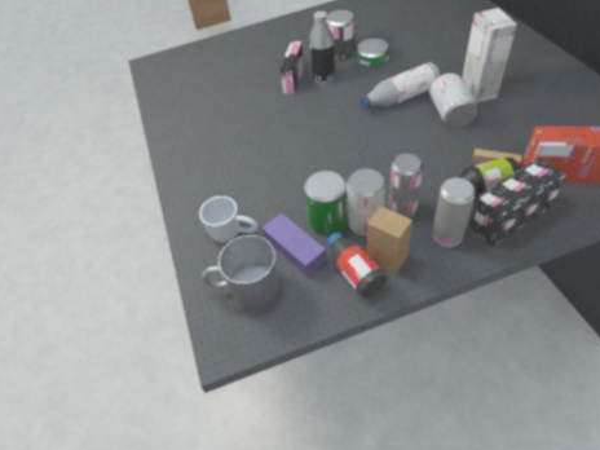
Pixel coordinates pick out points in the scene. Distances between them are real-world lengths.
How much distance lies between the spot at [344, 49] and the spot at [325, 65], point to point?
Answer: 121 mm.
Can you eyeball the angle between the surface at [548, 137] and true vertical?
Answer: 89 degrees.
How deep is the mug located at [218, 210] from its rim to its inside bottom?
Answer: 61 mm.
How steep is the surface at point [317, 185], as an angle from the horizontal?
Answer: 0 degrees.
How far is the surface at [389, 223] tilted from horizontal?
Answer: 0 degrees.
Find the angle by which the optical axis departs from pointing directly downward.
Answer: 38 degrees.
